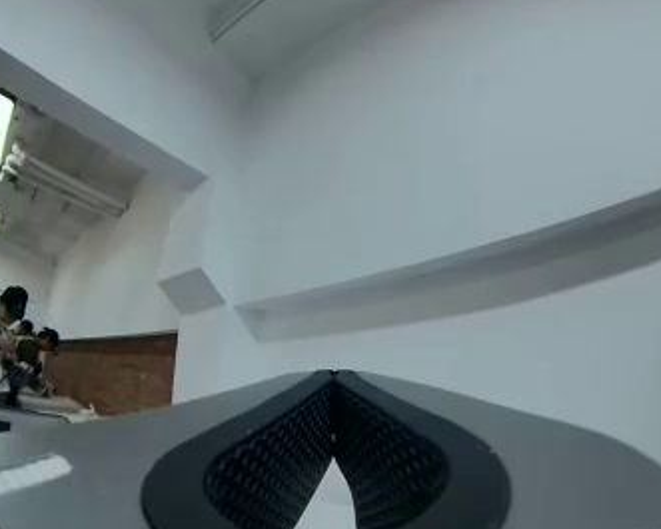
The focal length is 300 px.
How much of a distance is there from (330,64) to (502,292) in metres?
1.36

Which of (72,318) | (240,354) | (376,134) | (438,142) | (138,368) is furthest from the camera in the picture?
(72,318)

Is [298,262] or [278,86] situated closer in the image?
[298,262]

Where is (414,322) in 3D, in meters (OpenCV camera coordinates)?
(0.271, 0.191, 0.960)

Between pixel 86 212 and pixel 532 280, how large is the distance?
14.574 feet

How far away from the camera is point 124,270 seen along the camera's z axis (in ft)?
6.96

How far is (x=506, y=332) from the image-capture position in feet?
2.62

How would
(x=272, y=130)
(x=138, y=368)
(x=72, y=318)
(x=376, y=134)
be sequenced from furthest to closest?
(x=72, y=318) > (x=138, y=368) > (x=272, y=130) > (x=376, y=134)

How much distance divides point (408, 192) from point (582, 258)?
1.817ft

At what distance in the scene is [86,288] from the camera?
262.5cm

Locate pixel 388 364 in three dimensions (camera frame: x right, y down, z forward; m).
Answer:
(0.189, 0.331, 0.973)

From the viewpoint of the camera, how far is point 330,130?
1.20 m

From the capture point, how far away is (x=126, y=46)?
1.03 m

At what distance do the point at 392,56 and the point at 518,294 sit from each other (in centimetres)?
110.4

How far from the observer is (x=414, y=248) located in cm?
83.9

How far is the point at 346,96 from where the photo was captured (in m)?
1.22

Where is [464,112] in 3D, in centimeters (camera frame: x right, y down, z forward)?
(44.5, -49.4, 86.8)

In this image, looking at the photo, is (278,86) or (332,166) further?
(278,86)

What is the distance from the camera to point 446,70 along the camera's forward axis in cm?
95.6

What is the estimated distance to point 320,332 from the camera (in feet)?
3.77

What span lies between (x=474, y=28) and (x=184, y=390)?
6.337 feet

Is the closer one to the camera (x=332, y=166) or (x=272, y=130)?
(x=332, y=166)

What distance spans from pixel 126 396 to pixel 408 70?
2536 mm
